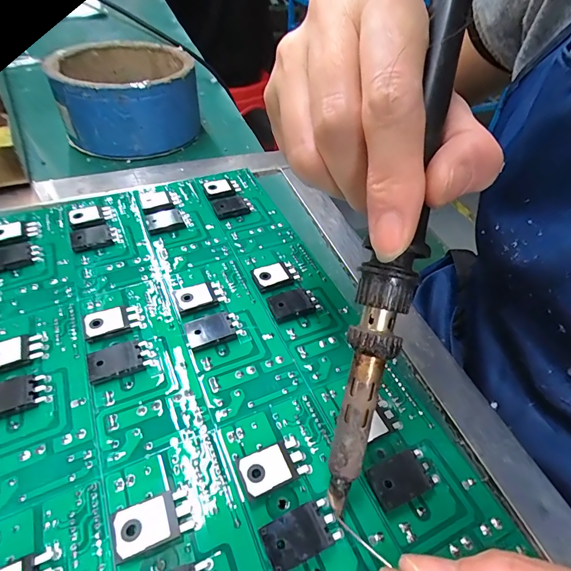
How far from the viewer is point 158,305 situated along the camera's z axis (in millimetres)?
199

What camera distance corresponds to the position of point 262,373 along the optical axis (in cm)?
17.5

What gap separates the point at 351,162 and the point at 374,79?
25 millimetres

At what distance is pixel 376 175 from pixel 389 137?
11 mm

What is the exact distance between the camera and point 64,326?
0.19 meters

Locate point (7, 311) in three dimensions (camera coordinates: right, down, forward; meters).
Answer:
(-0.142, 0.013, 0.194)

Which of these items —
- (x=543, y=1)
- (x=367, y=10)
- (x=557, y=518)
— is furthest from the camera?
(x=543, y=1)

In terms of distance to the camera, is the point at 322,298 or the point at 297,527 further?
the point at 322,298

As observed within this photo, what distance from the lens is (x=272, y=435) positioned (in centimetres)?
15.5

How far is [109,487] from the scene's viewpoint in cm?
13.9

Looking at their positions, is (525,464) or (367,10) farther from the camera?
(525,464)

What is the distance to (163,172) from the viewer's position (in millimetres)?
324

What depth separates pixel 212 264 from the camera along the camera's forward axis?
0.22 m

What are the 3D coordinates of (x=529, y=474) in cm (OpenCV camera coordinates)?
(11.0, 8.5, 16.8)

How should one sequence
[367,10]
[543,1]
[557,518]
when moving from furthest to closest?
[543,1], [557,518], [367,10]

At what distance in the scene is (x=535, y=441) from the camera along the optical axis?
210 mm

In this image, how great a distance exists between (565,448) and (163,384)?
0.21 meters

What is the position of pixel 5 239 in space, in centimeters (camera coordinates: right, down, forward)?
(-16.5, -2.7, 22.5)

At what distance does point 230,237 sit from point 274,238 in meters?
0.03

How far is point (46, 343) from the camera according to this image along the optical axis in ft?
0.59

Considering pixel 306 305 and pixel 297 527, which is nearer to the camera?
pixel 297 527

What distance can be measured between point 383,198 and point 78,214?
205 millimetres

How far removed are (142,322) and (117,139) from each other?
20.8 centimetres
